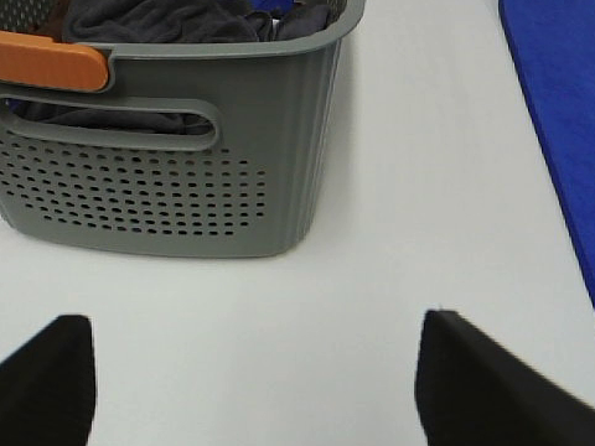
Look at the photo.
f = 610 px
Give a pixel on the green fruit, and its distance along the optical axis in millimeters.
I don't see the green fruit anywhere in the frame.
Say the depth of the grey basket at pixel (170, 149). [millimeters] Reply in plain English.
Depth: 330 mm.
